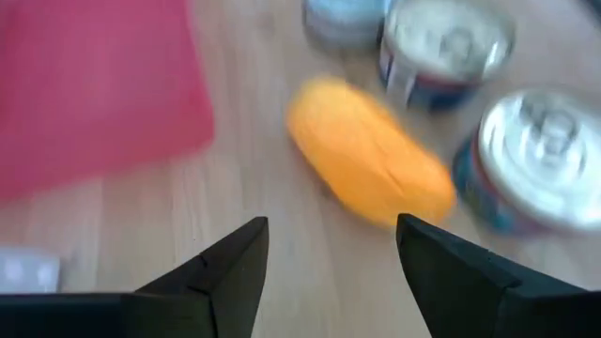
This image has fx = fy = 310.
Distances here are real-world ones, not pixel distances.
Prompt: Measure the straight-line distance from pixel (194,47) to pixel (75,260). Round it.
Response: approximately 18 cm

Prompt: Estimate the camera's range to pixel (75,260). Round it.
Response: approximately 18 cm

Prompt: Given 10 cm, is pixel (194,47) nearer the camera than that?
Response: no

